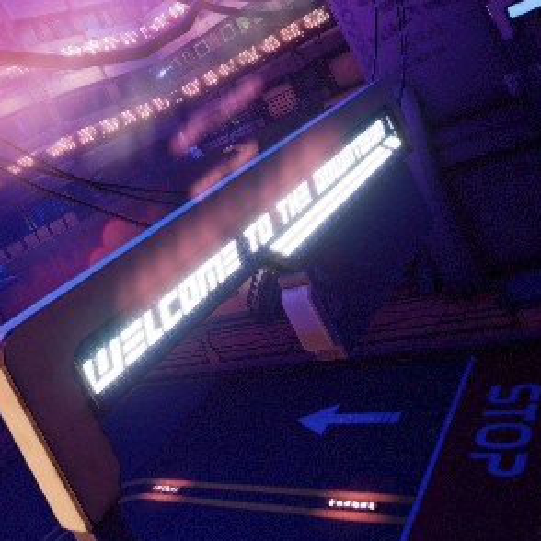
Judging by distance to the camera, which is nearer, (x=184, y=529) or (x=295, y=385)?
(x=184, y=529)

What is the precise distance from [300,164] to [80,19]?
33.8m

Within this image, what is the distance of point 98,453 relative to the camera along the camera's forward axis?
10.2ft

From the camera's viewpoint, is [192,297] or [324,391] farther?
[324,391]

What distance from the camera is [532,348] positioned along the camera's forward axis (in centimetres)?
1456

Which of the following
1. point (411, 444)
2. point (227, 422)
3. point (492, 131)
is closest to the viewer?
point (411, 444)

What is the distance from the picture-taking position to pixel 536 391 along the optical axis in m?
13.3

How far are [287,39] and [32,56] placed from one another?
29347mm

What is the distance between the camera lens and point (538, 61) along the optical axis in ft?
49.6

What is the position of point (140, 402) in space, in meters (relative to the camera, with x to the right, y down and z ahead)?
(-4.75, 4.49, 22.24)

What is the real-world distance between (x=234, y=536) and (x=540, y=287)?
947cm

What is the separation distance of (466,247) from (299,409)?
6.37m

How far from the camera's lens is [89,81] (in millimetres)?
32380

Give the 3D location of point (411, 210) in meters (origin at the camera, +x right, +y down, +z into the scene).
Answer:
(1.45, -0.67, 6.29)

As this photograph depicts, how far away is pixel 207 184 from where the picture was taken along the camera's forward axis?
113 feet

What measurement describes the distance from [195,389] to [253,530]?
26.2ft

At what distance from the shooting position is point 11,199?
30.1m

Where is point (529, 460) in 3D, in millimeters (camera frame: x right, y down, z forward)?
(4487, 3170, 11780)

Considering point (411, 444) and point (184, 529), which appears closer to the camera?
point (411, 444)

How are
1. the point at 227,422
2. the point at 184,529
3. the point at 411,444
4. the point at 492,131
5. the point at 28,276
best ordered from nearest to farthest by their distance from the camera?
the point at 411,444, the point at 184,529, the point at 492,131, the point at 227,422, the point at 28,276

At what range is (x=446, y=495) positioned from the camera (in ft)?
39.2

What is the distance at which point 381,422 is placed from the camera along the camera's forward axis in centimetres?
1472

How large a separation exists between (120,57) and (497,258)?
49.8 ft
